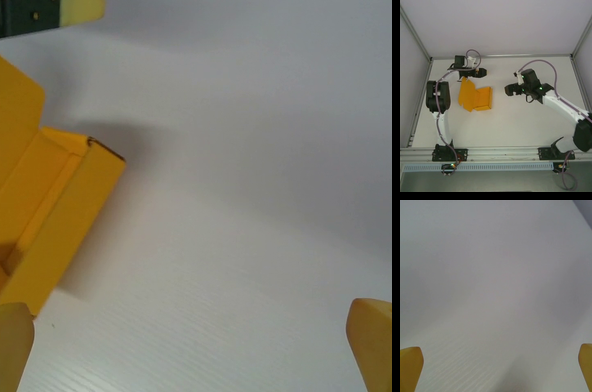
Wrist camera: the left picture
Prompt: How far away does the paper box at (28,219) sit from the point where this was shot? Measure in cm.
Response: 34 cm

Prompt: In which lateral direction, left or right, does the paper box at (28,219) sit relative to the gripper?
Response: left

